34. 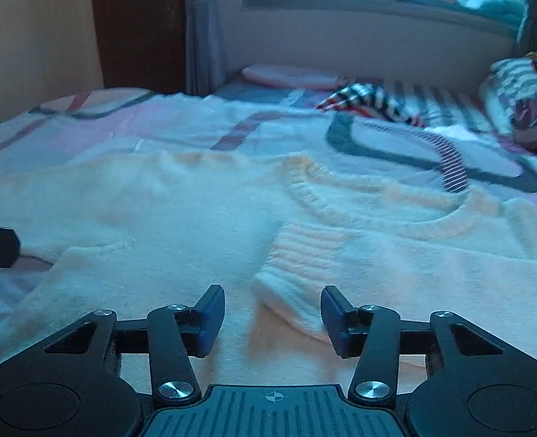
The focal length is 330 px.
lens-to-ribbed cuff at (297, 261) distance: 0.19 m
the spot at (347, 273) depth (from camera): 0.18 m
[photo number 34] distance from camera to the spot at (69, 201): 0.25 m
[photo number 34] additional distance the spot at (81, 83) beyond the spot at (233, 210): 1.87 m
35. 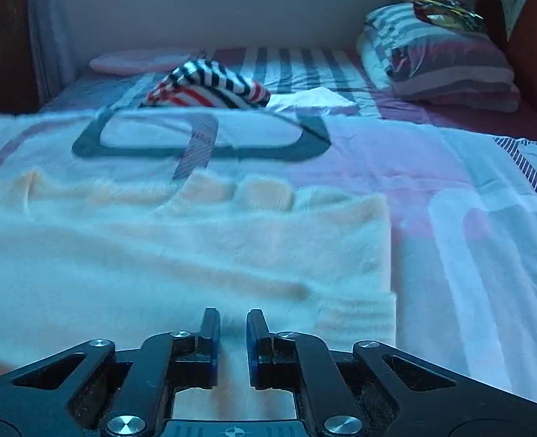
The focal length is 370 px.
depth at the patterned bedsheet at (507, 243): 0.22 m
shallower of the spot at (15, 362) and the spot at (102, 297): the spot at (15, 362)
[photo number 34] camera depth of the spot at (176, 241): 0.21 m
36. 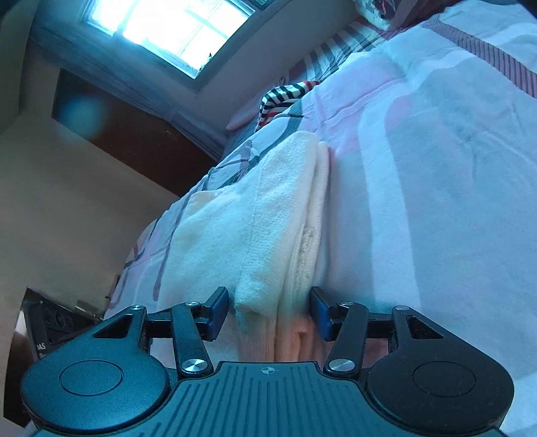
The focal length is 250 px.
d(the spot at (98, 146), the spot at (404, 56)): 2.98 m
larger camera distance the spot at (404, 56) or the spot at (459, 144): the spot at (404, 56)
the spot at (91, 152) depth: 2.18 m
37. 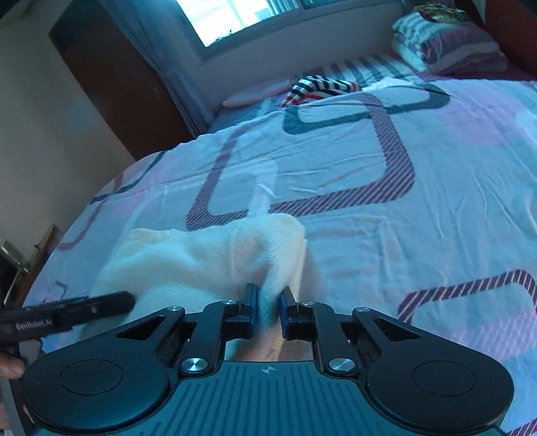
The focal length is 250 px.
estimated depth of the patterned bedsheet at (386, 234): 0.16 m
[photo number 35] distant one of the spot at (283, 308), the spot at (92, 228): the spot at (92, 228)
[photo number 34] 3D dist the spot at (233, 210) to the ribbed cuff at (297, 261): 0.07 m
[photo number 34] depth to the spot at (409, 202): 0.24 m
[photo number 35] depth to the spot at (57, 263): 0.20 m
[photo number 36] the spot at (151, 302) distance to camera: 0.41 m
